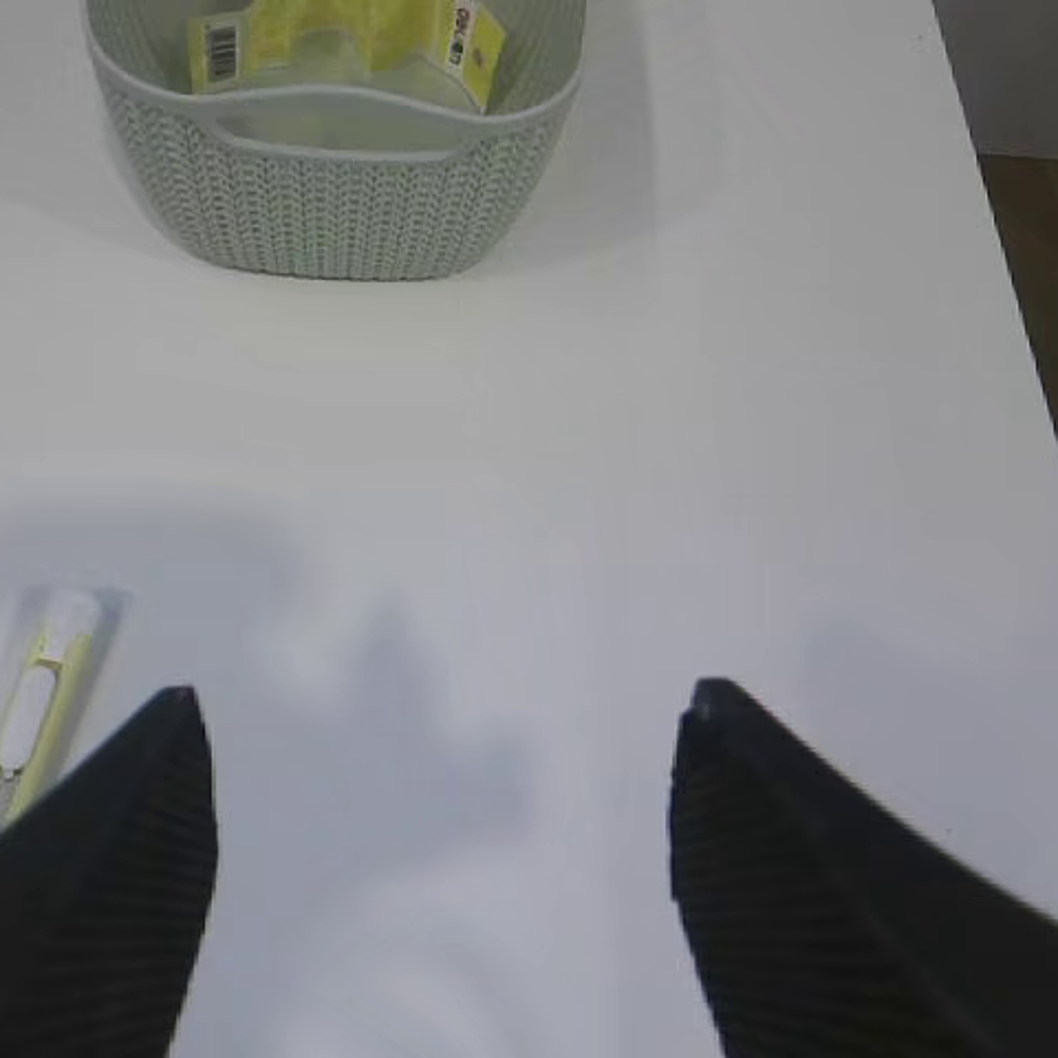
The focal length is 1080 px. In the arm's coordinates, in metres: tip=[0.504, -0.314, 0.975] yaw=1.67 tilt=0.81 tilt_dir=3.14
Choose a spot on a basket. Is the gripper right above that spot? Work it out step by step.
Basket: at (404, 188)
Spot straight below the gripper: (357, 839)
Offset right in the picture ≈ 0.010 m
Offset up in the picture ≈ 0.185 m
Picture right, in the arm's axes = (cos(yaw), sin(yaw)) = (cos(1.67), sin(1.67)) = (-0.099, 0.995)
Picture up, in the arm's axes = (-sin(yaw), cos(yaw)) = (-0.995, -0.099)
Move = offset right × picture right + offset up × picture up = 0.010 × (-0.099, 0.995) + 0.185 × (-0.995, -0.099) = (-0.185, -0.008) m
Goal = tip + move = (0.504, -0.314) + (-0.185, -0.008) = (0.319, -0.322) m
Distance to move = √((-0.185)² + (-0.008)²) = 0.185 m
Lined up (within 0.02 m)? 0.185 ≥ 0.02, so no
